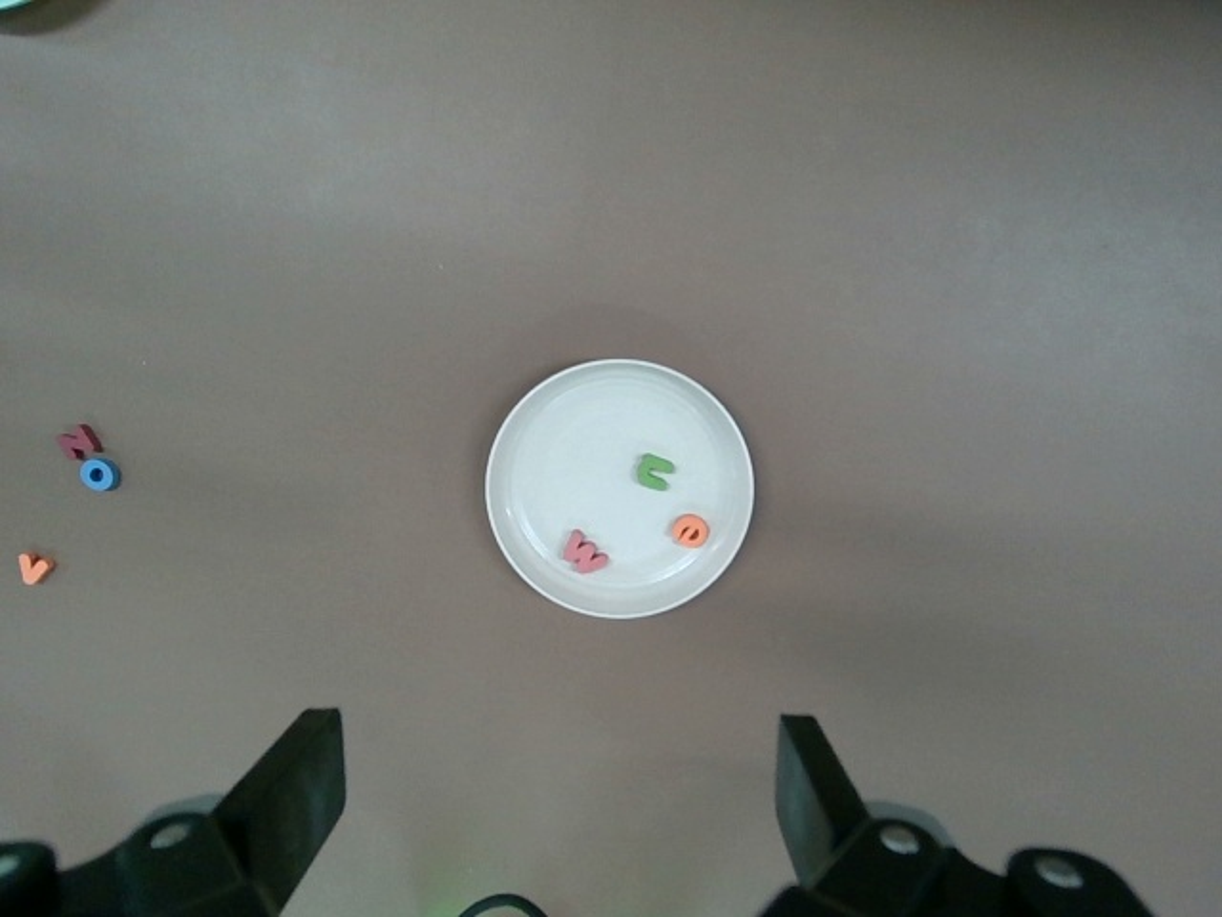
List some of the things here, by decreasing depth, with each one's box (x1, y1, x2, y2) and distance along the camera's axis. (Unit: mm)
red letter: [563, 529, 609, 573]; 576 mm
red letter: [57, 424, 103, 460]; 567 mm
white plate: [485, 359, 754, 619]; 561 mm

